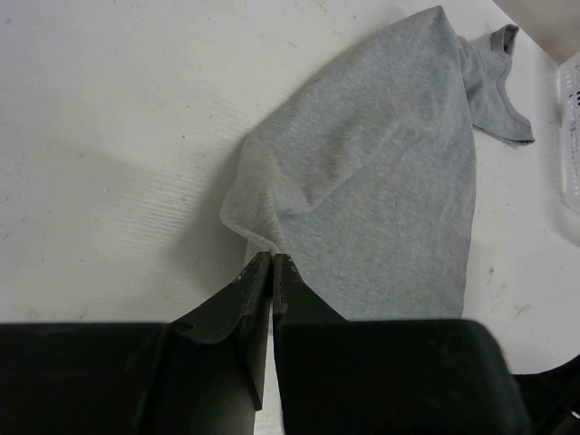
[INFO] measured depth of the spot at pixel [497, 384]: 1.2 in
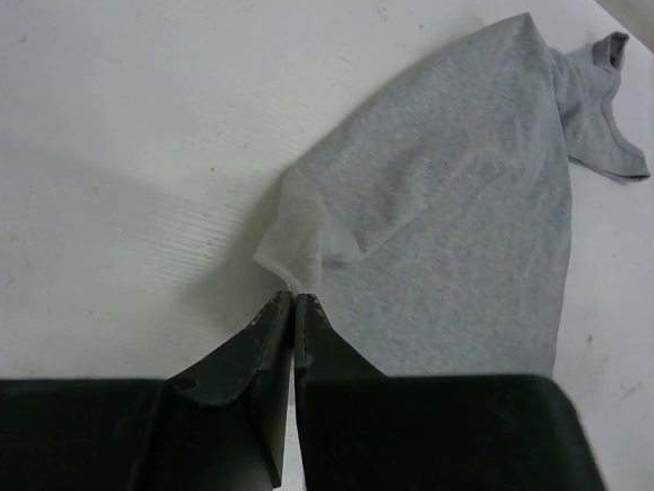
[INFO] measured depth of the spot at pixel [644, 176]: 21.1 in
